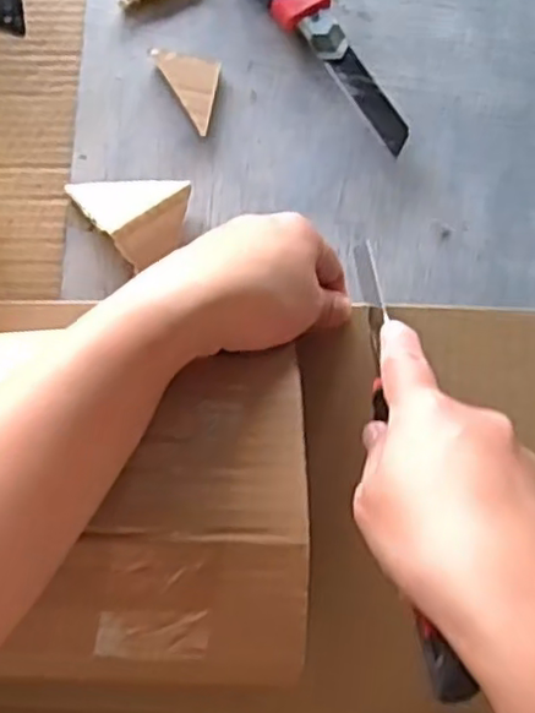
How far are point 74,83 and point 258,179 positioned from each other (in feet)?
0.392

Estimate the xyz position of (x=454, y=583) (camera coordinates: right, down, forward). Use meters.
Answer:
(0.056, 0.069, 0.248)

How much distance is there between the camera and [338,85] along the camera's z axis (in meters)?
0.447

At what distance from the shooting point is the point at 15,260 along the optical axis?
0.425 m

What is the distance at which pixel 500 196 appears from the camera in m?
0.449

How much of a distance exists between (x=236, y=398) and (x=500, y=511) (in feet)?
0.368

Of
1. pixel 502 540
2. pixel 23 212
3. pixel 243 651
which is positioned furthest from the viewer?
pixel 23 212

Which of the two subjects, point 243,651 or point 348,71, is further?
point 348,71

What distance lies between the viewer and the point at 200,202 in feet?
1.429

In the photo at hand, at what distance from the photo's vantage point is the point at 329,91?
45.4cm

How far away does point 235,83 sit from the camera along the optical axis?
44.9cm

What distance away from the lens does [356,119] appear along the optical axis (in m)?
0.453

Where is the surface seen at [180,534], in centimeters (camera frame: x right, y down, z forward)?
(-3.4, 6.8, 30.2)

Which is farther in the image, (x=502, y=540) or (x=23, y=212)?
(x=23, y=212)

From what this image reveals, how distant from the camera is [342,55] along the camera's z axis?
0.448m

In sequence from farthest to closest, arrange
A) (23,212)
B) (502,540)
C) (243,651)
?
(23,212)
(243,651)
(502,540)

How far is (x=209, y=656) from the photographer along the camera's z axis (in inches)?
11.83

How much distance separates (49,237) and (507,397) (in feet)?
0.826

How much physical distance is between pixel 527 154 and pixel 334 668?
29.0 centimetres

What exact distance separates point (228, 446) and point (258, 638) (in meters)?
0.074

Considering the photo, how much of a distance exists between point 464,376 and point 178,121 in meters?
0.205

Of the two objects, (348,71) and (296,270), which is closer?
(296,270)

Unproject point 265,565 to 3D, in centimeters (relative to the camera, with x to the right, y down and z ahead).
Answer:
(-0.2, 8.0, 30.6)
